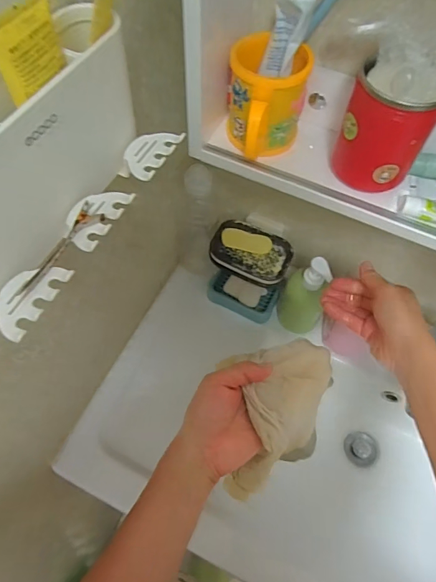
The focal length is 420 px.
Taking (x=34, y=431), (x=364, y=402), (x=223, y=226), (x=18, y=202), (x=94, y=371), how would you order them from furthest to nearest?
(x=364, y=402), (x=223, y=226), (x=94, y=371), (x=34, y=431), (x=18, y=202)

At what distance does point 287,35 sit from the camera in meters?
0.41

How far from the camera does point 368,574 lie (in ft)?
2.31

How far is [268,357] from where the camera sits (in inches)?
17.55

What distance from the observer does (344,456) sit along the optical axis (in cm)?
77.5

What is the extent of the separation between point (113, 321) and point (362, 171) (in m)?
0.41

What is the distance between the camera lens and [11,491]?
53.9cm

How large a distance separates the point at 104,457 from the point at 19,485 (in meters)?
0.12

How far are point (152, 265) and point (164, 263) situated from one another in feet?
0.17

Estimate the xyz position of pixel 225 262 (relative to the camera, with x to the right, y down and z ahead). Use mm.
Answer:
(13, -47, 676)

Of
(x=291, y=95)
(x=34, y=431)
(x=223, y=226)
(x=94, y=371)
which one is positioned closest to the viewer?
(x=291, y=95)

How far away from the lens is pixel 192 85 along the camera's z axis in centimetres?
41.4

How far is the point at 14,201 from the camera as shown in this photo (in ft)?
0.88

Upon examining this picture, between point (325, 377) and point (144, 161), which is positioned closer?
point (144, 161)

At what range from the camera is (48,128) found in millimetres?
271

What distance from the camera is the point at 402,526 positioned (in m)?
0.72

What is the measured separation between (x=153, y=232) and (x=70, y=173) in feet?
1.11

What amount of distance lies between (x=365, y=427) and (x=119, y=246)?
560 mm

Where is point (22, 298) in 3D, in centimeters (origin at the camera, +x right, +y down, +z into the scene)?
(-13.1, 0.5, 28.2)

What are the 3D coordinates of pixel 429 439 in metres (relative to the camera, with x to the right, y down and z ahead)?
(0.190, 0.133, 0.376)

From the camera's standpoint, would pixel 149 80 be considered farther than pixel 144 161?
Yes

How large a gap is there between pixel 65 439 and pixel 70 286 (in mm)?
257

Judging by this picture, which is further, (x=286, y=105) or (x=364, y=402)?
(x=364, y=402)
